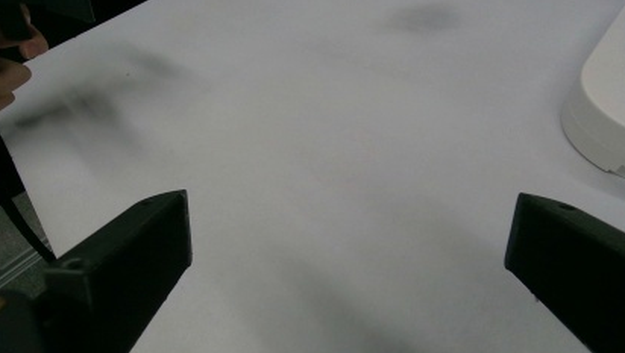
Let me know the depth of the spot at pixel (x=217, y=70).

I'd say 32.4 cm.

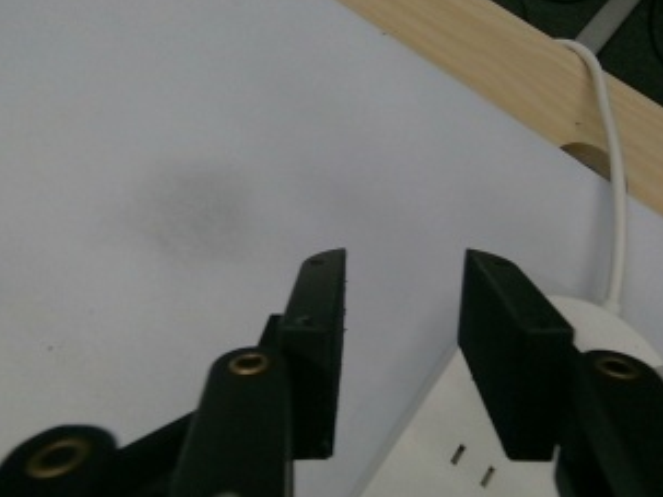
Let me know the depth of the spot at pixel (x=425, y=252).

I'd say 23.8 cm.

